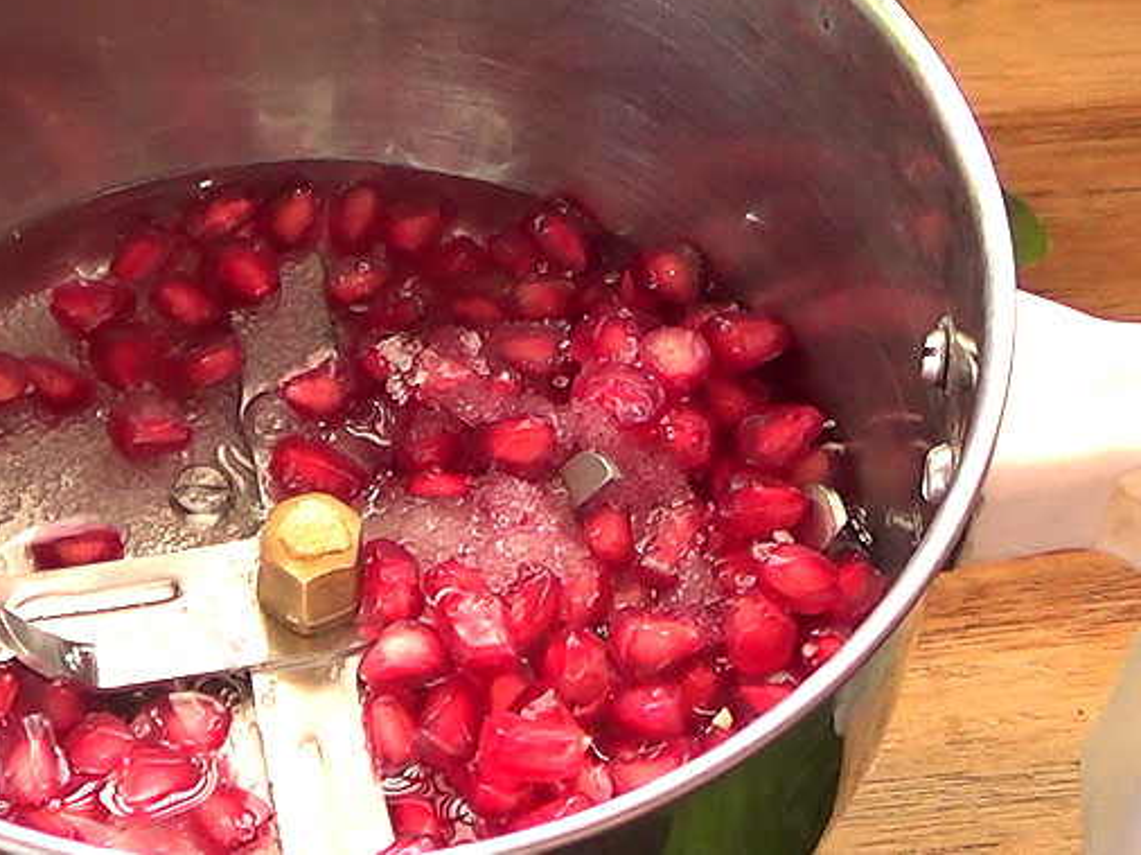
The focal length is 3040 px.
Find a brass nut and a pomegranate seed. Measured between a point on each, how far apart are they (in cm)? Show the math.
Brass nut: at (310, 562), depth ≈ 33.5 cm
Pomegranate seed: at (533, 747), depth ≈ 32.7 cm
Gap across the image ≈ 3.1 cm
Depth gap = 33.5 - 32.7 = 0.8 cm
Distance = √(gap across the image² + depth gap²) = √(3.1² + 0.8²) = 3.2 cm
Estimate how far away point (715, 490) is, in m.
0.366
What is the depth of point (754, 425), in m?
0.366
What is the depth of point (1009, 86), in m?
0.425
